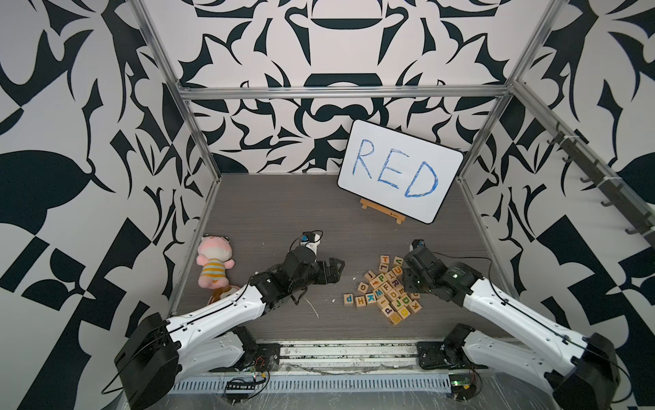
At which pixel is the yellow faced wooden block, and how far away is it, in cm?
(394, 318), 80.3 cm
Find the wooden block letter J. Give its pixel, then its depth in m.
(398, 303), 0.831 m
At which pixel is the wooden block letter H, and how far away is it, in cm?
(360, 300), 83.4 cm
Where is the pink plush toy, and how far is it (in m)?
(215, 252), 0.893 m
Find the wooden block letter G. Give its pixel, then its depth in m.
(362, 288), 0.859 m
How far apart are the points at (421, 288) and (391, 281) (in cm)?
20.8
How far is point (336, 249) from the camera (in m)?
0.982
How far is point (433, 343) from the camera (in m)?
0.773
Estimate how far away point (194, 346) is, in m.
0.453
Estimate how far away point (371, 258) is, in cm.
95.6
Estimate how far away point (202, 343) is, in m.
0.471
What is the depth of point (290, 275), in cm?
60.1
